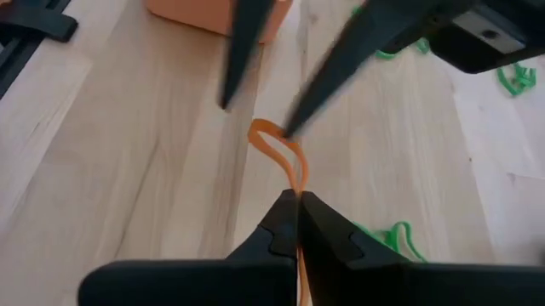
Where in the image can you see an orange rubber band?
(275, 151)

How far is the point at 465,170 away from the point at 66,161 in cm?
35.4

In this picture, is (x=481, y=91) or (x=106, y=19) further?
(x=481, y=91)

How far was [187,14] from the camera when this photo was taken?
25.4 cm

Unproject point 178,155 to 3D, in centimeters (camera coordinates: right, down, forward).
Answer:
(-7.4, 0.1, 21.4)

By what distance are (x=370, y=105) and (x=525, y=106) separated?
23.8 centimetres

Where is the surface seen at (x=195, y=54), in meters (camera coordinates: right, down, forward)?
(-0.073, -0.094, 0.260)

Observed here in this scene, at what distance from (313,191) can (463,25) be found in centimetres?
14.9

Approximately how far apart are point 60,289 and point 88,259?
19 mm

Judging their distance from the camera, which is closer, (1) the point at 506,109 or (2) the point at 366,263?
(2) the point at 366,263

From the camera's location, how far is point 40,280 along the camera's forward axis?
160 mm

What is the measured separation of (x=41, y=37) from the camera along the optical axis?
22.7cm

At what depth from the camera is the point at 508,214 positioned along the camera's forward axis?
0.271 metres

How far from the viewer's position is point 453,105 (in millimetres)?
321

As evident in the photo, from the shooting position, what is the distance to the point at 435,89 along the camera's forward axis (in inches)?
12.86

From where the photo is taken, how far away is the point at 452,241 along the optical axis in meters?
0.242

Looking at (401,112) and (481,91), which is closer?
(401,112)

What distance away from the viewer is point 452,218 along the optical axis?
0.252 meters
